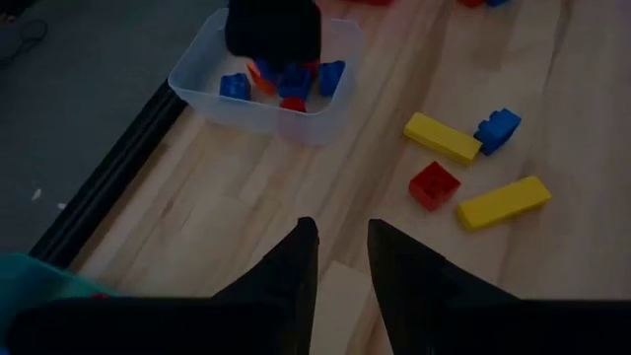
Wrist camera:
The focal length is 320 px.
Length of the yellow block at pixel <523, 195> (longest side)? Tell me briefly.
Answer: Estimated 7.8 cm.
How wide is the blue block at pixel <496, 129> from the gripper's point of view? Tell me briefly.
Answer: About 2.6 cm across.
From the camera's point of view, which is nearer: the blue block at pixel <496, 129> or the orange block at pixel <266, 87>? Answer in a sentence.
Answer: The closer one is the blue block.
How far does the yellow block at pixel <523, 195> lie from the point of view of this shot? Tell me briefly.
Answer: 27.7 cm or so.
Guess the length of the blue block at pixel <496, 129>. Answer in a sentence.
Answer: It measures roughly 3.7 cm.
